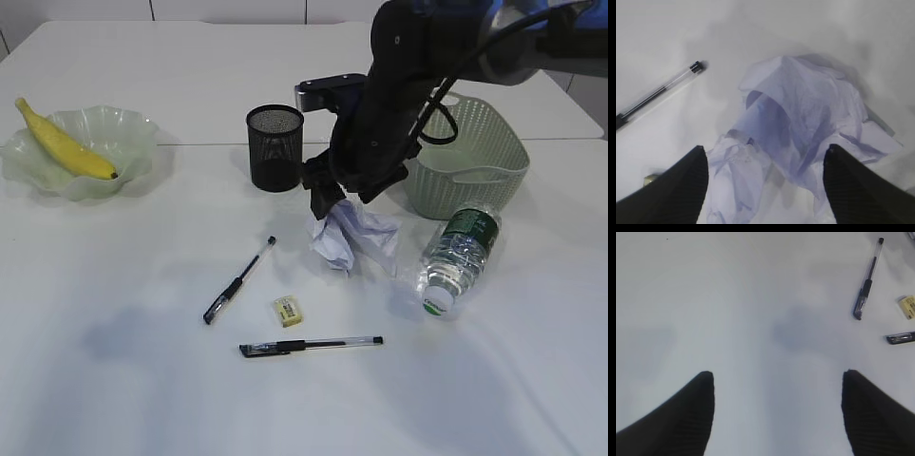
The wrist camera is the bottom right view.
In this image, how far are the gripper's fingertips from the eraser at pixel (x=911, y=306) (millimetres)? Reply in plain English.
352mm from the fingertips.
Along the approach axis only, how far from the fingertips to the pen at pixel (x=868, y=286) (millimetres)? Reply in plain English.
About 295mm along the axis.
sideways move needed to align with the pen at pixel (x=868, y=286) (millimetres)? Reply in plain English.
139mm right, more or less.
